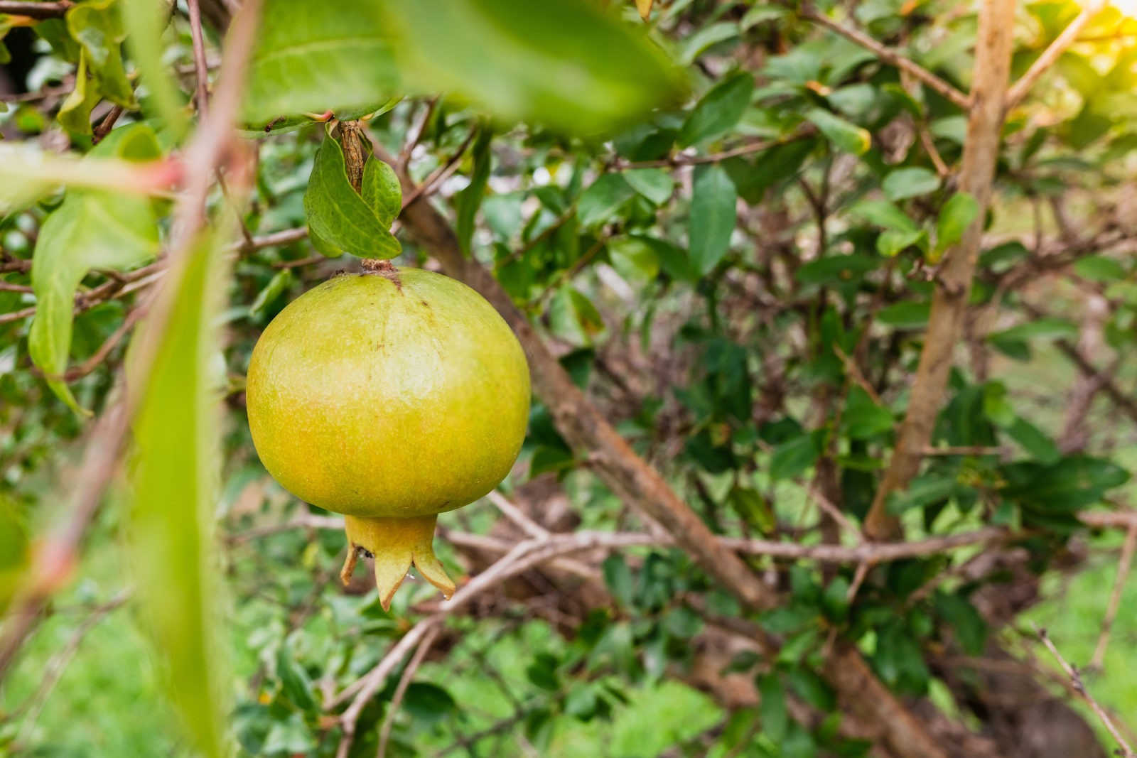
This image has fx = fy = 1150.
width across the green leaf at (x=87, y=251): 0.026 metres.
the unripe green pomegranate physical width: 0.084 metres.
